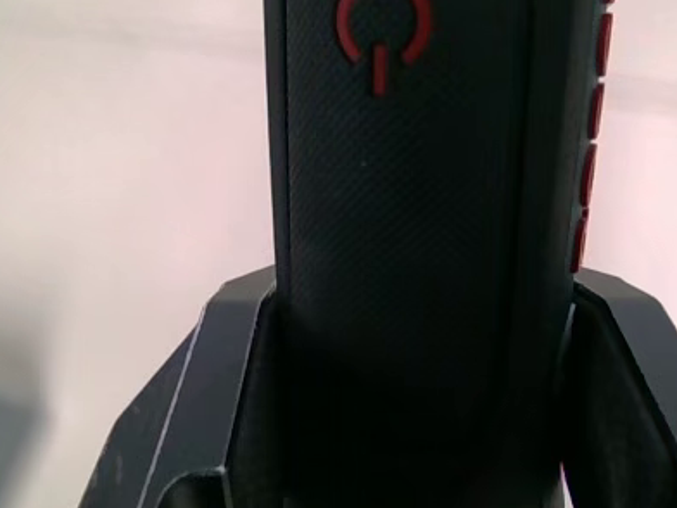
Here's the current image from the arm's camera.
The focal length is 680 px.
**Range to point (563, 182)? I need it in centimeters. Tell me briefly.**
Measured from the camera, point (563, 182) is 6.6cm away.

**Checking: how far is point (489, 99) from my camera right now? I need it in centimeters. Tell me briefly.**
In camera coordinates, point (489, 99) has a depth of 6.2cm.

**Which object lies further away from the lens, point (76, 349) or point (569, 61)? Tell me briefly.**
Of point (76, 349) and point (569, 61), the more distant from the viewpoint is point (76, 349).

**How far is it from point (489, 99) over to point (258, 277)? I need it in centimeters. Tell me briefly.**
The distance separating point (489, 99) and point (258, 277) is roughly 3.7cm.

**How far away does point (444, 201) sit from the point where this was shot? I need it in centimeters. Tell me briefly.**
Along the camera's viewing axis, point (444, 201) is 6.5cm out.

